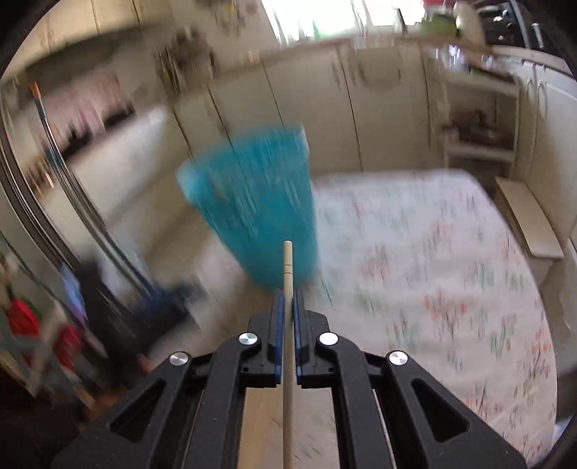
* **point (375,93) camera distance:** 30.5 in.
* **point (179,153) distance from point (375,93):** 48.3 in.
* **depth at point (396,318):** 8.0 in.
